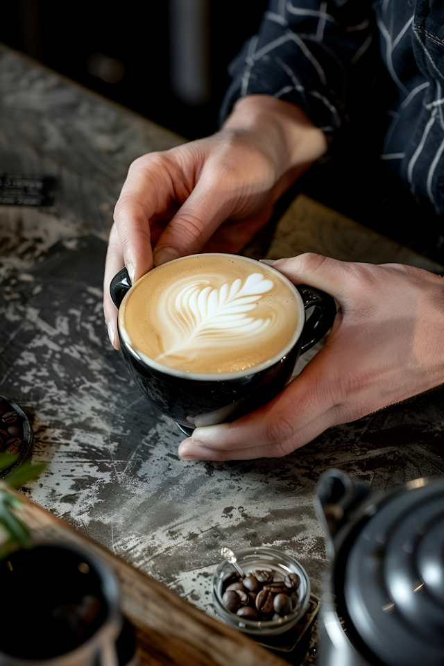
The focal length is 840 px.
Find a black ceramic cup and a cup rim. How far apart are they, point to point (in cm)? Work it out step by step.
Black ceramic cup: at (222, 388), depth ≈ 46.9 cm
Cup rim: at (213, 375), depth ≈ 46.6 cm
Difference in the image plane ≈ 0.9 cm
Depth difference = 46.9 - 46.6 = 0.3 cm
Total distance = √(difference in the image plane² + depth difference²) = √(0.9² + 0.3²) = 0.9 cm
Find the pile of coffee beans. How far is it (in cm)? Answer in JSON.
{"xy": [261, 594], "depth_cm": 46.3}
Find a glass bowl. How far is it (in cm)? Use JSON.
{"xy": [266, 565], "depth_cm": 48.4}
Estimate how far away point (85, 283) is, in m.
0.699
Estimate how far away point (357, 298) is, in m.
0.547
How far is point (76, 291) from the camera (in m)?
0.691
